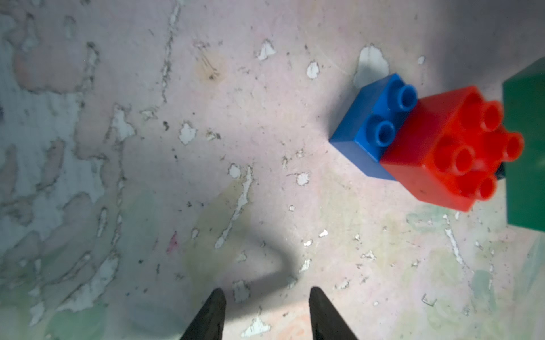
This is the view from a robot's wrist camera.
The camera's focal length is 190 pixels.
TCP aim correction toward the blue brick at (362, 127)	right by 1.6 inches, up by 2.8 inches
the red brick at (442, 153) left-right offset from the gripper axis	right by 2.3 inches
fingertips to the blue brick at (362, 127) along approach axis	0.7 inches
